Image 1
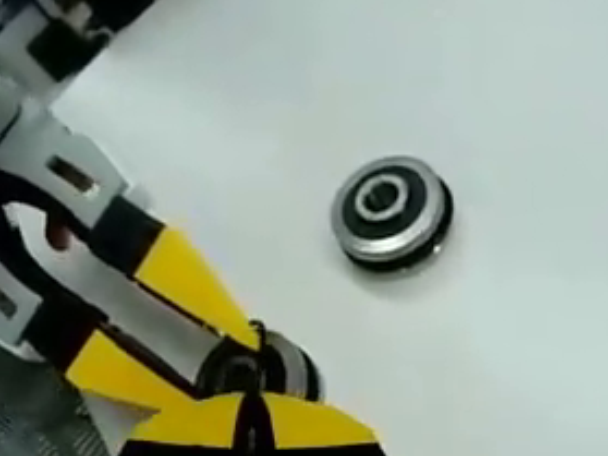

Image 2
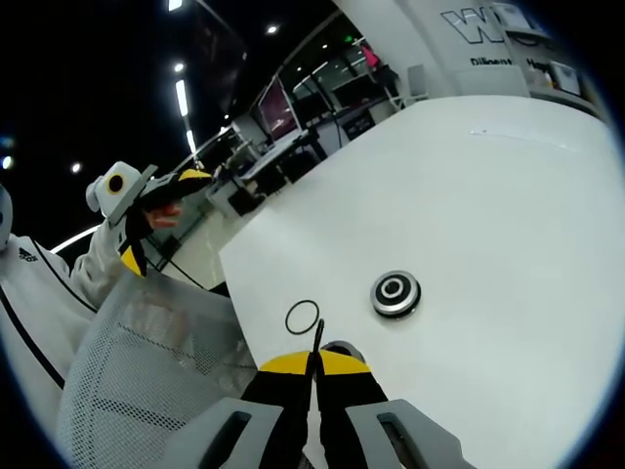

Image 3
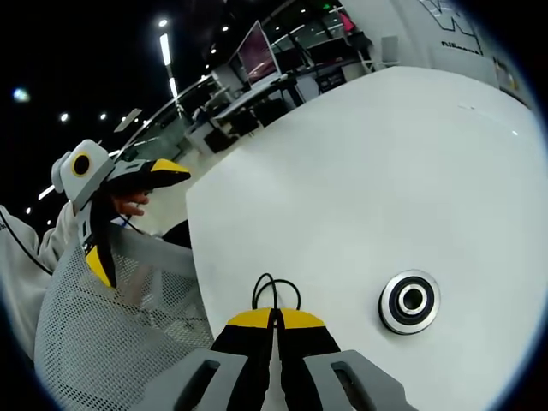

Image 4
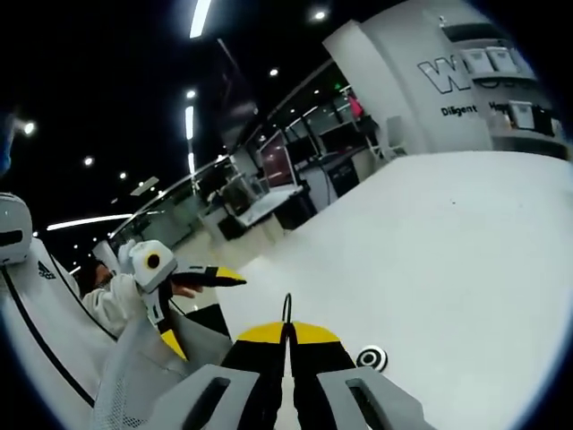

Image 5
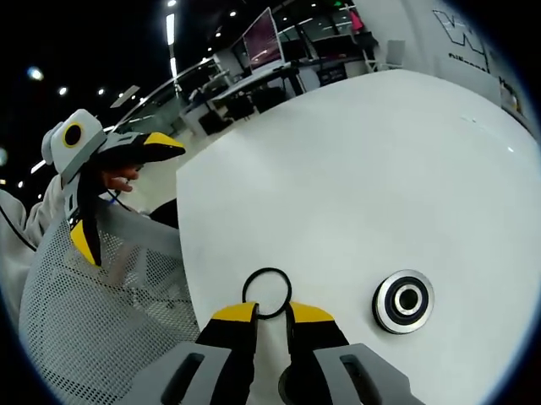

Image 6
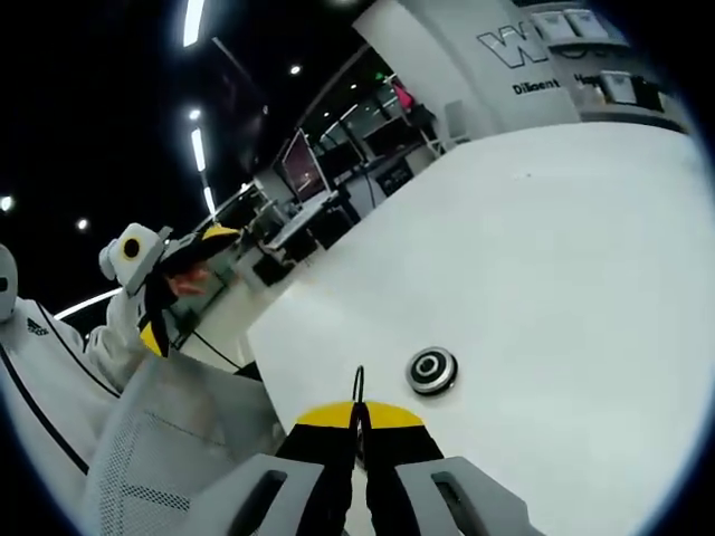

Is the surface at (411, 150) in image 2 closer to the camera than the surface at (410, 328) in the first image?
no

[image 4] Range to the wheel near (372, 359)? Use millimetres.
167

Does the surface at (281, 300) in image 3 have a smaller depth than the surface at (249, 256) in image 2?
yes

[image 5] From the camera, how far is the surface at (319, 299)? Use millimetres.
118

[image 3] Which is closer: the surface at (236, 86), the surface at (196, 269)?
surface at (196, 269)

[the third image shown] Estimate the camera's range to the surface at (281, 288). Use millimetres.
149

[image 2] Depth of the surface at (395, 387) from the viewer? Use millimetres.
116

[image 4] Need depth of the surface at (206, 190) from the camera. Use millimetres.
3820

